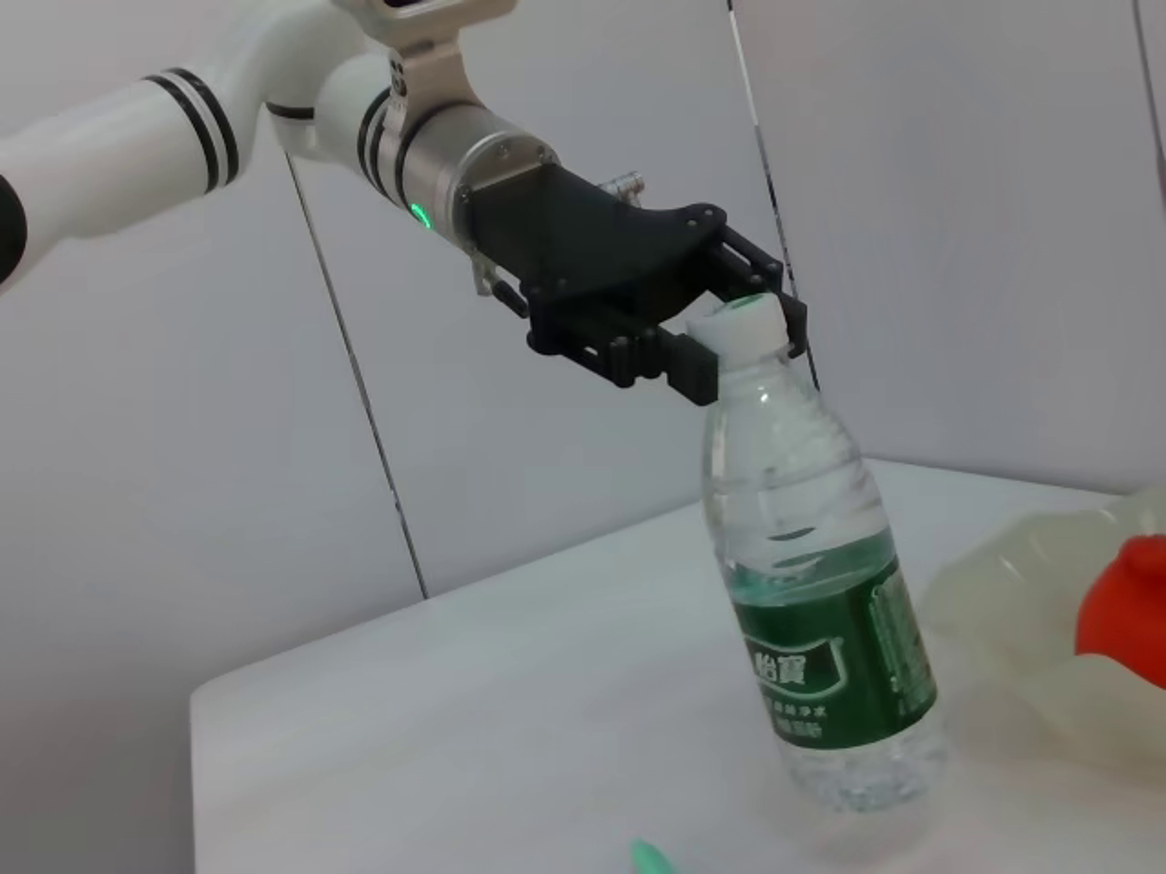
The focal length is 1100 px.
To get to the green label at (840, 660), does the bottle at (795, 518) need to travel up or down in the frame?
down

Does the bottle at (795, 518) come in wider than 0.09 m?
no

Do you think the green label at (840, 660) is too wide for the gripper fingers if they open to 0.03 m?
yes

